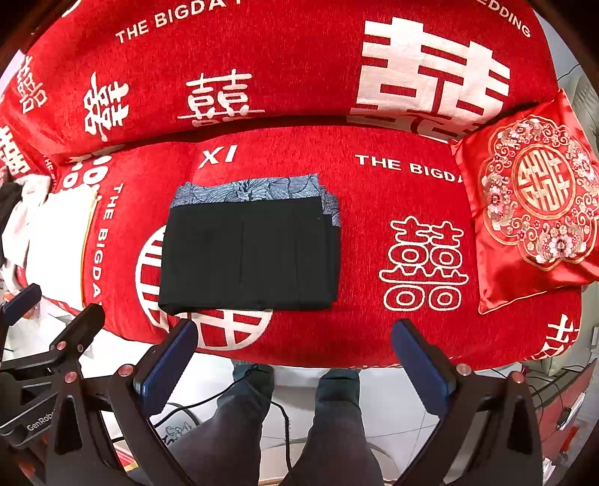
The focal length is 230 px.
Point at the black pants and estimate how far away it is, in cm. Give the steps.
Location: (249, 257)
Edges: (246, 179), (250, 311)
Size in pixels = sqrt((250 - 246)^2 + (311 - 179)^2) = 132 px
True size: about 19.9 cm
Distance from the camera = focal length * true size / size in pixels = 230 * 19.9 / 132 = 34.7 cm
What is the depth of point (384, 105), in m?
0.376
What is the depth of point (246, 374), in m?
0.699
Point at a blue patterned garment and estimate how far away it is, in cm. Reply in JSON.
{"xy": [247, 191], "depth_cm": 34.6}
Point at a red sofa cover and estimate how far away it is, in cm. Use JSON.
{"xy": [373, 328], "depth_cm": 36.3}
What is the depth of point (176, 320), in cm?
40.8
